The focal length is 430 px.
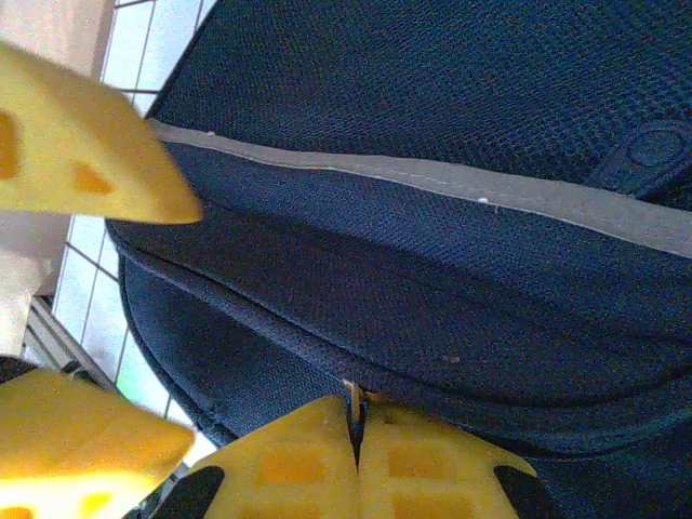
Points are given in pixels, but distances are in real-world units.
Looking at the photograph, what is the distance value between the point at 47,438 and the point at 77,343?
49.9 centimetres

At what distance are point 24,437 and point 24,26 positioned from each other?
25.24 inches

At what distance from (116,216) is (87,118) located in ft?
0.053

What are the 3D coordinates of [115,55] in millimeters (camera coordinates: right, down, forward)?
(-276, -249, 506)

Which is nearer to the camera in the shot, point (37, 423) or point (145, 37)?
point (37, 423)

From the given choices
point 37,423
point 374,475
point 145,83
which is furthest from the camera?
point 145,83

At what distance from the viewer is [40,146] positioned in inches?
2.60

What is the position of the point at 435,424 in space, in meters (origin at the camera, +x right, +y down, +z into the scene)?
(0.016, 0.029, 0.076)

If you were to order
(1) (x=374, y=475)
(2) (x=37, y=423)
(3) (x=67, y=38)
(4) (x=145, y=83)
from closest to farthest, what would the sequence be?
(1) (x=374, y=475)
(2) (x=37, y=423)
(4) (x=145, y=83)
(3) (x=67, y=38)

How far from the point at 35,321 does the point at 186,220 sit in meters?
0.669

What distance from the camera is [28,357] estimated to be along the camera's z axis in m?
0.602

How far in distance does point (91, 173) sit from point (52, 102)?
12 mm

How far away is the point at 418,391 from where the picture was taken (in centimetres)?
8.2

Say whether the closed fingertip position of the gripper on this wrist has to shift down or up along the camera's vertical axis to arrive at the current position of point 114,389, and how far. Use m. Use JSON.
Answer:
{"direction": "down", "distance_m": 0.096}

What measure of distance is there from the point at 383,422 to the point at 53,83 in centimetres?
7.9

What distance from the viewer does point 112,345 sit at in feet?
1.460

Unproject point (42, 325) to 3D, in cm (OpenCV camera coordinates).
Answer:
(-41.4, 8.5, 57.8)

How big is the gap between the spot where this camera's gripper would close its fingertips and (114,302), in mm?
437

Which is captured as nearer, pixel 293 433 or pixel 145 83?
pixel 293 433

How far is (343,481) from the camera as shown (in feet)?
0.196

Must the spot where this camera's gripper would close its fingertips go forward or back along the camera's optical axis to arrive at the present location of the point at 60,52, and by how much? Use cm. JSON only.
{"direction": "forward", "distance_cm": 45.7}

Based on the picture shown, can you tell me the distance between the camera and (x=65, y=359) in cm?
51.7

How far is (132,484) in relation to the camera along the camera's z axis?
79mm

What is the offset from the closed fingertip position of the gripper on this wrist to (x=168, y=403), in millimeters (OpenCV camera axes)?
(-157, 88, 278)

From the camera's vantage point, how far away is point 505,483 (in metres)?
0.058

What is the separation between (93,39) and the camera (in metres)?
0.568
